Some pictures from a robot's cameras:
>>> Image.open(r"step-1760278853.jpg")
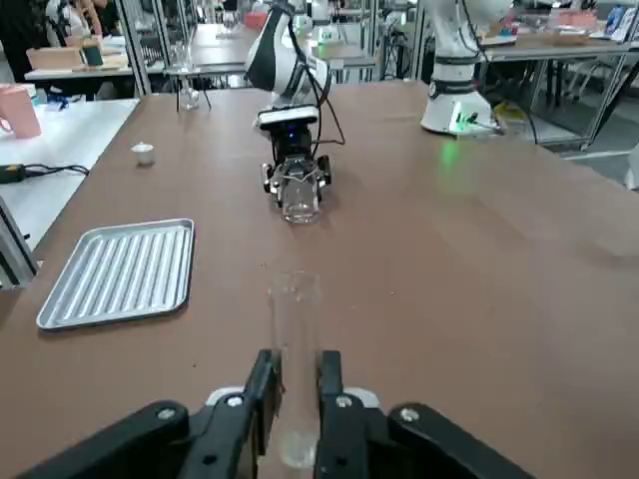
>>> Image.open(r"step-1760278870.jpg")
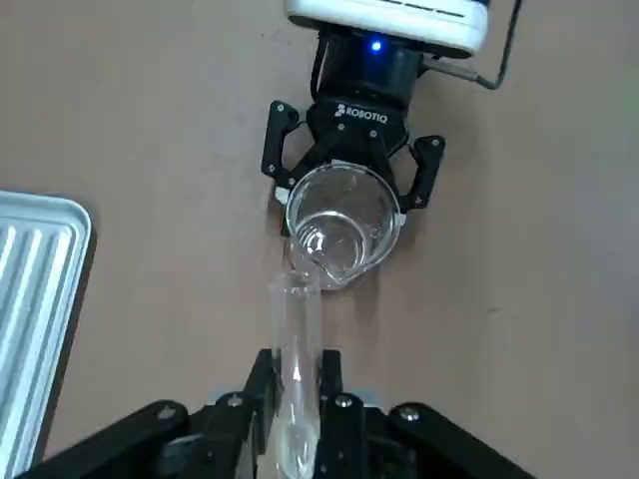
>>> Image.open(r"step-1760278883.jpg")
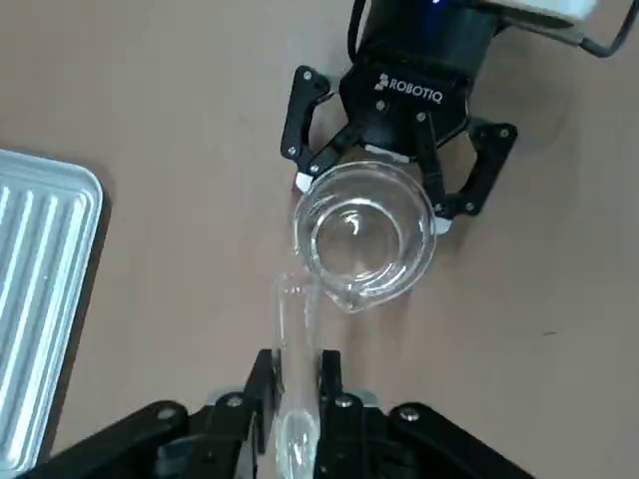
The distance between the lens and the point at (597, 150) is 31 cm.
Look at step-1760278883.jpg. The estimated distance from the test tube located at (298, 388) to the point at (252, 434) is 3 cm.
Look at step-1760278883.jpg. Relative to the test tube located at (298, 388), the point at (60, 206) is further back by 16 cm.
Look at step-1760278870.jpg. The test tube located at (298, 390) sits 14 cm from the camera.
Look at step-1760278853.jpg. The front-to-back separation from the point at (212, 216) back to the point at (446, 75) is 31 cm.
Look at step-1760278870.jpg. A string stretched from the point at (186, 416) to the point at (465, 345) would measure 30 cm.
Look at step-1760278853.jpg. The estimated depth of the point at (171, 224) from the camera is 73 cm.
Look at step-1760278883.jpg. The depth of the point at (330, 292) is 22 cm.
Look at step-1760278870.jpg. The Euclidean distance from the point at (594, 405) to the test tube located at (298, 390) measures 35 cm.
